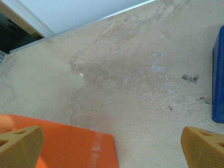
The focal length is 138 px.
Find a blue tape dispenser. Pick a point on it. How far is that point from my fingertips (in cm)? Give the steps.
Where the fingertips would meet: at (112, 132), depth: about 9.4 cm
Blue tape dispenser: at (218, 84), depth: about 21.9 cm
Forward = object depth - fingertip depth = 21.9 - 9.4 = 12.5 cm
Right of the fingertips: about 17.2 cm
Down from the fingertips: about -3.2 cm
Total distance = sqrt(forward^2 + right^2 + down^2) = sqrt(12.5^2 + 17.2^2 + (-3.2)^2) = 21.5 cm
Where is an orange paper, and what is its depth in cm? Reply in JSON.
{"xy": [63, 147], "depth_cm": 16.2}
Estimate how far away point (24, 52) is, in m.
0.627
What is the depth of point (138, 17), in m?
0.409
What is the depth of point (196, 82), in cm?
27.1
